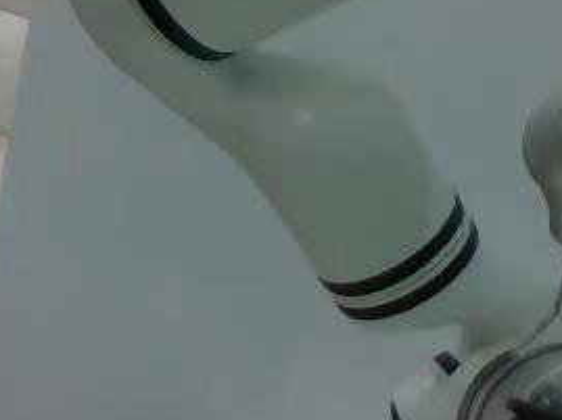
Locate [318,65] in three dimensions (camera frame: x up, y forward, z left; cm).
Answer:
(5.1, 44.6, -1.3)

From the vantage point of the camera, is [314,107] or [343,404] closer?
[314,107]

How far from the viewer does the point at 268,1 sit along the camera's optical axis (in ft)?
1.29

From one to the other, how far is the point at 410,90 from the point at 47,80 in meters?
0.22

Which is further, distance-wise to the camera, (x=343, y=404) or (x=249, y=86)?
(x=343, y=404)

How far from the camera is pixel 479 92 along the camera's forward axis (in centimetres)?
70.4

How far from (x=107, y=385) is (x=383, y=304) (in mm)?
371

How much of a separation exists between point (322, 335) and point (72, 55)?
8.86 inches

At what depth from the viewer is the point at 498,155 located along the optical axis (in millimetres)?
707

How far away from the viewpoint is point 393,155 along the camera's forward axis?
0.45 metres

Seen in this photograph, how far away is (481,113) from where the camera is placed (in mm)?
706

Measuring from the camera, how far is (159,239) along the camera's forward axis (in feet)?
2.53

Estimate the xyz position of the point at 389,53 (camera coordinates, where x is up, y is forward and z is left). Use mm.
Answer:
(89, 713, -61)

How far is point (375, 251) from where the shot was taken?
1.501 ft

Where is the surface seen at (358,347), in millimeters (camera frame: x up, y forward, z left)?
(-82, 750, -46)

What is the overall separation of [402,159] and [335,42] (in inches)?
11.00

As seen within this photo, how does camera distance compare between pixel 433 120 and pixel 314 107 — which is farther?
pixel 433 120

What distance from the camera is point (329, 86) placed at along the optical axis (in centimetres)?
44.2

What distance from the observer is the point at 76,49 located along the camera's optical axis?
759mm

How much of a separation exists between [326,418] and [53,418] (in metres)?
0.18

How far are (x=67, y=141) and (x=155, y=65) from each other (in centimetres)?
35.6
